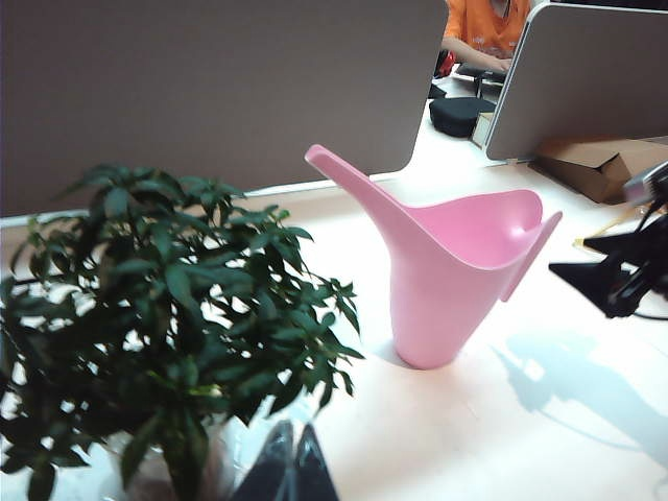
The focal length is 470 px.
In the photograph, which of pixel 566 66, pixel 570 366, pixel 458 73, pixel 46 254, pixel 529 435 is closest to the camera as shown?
pixel 46 254

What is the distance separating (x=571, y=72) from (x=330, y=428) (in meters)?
0.890

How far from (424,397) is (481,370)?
9.6 cm

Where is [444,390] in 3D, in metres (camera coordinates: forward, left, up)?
(0.579, -0.123, -0.170)

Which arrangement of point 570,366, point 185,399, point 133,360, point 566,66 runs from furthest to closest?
point 566,66, point 570,366, point 133,360, point 185,399

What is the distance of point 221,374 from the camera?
0.225 m

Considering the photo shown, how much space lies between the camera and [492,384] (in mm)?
596

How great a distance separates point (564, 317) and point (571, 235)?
0.256m

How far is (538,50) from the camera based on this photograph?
36.66 inches

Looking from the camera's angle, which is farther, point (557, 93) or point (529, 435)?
point (557, 93)

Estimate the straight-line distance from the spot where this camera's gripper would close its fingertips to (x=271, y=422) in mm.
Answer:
450

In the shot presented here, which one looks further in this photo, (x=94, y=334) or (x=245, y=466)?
(x=245, y=466)

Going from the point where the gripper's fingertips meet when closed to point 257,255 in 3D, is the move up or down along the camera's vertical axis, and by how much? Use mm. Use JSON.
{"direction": "up", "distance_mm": 36}

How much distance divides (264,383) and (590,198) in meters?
1.017

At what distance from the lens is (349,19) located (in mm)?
725

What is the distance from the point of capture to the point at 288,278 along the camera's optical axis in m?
0.294

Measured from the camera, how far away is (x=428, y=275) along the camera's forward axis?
18.45 inches

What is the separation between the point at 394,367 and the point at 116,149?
499mm

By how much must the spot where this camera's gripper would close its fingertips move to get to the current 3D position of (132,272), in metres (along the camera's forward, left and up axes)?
(0.126, 0.089, 0.028)

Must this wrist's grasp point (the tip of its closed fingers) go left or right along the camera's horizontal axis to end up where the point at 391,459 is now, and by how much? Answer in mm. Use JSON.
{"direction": "right", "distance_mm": 61}

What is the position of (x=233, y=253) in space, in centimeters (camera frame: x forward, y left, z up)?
(26.9, 6.2, -0.1)

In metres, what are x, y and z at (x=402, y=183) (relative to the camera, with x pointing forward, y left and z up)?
(0.987, -0.124, 0.143)

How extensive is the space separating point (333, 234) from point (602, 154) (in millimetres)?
613

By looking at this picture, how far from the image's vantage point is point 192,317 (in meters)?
0.218

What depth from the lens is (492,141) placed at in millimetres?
1047

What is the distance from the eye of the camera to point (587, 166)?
999mm

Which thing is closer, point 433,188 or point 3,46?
point 3,46
